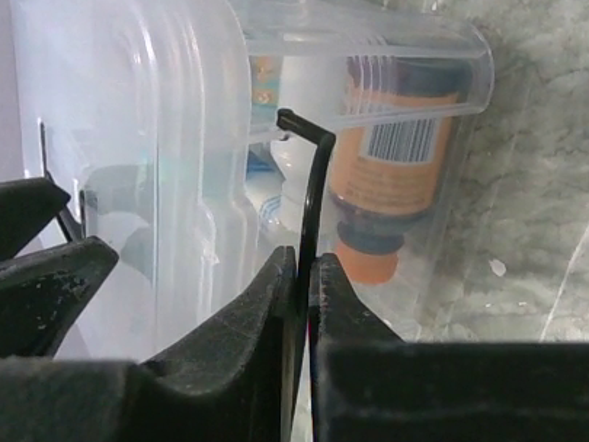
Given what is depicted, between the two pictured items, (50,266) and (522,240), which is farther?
(522,240)

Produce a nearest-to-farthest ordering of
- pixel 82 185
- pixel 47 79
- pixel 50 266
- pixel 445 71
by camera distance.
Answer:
pixel 50 266
pixel 445 71
pixel 82 185
pixel 47 79

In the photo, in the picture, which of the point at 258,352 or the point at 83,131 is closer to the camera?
the point at 258,352

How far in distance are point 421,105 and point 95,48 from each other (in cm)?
11.3

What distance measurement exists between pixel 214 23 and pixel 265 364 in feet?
0.32

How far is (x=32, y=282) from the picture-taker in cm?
17.4

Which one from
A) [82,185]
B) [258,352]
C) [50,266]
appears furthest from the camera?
[82,185]

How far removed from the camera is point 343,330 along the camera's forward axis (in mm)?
91

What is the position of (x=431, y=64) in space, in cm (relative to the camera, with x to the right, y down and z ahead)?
(4.9, -5.6, 19.9)

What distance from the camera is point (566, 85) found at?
186mm

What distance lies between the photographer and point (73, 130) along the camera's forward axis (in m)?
0.23

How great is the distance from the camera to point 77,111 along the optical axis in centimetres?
22.1

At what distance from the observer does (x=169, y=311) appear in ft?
0.56

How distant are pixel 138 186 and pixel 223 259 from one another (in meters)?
0.04

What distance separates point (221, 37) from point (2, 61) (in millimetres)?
656

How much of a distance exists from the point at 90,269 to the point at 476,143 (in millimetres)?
150

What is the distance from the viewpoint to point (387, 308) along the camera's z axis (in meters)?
0.29

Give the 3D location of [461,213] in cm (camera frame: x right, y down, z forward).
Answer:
(7.0, -0.3, 23.6)

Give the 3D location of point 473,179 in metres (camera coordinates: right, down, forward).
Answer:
(0.073, -0.017, 0.228)

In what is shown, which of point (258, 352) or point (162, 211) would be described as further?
point (162, 211)

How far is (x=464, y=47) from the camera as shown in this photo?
21.1cm

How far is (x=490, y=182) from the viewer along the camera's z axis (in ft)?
0.72

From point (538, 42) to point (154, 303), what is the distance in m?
0.15
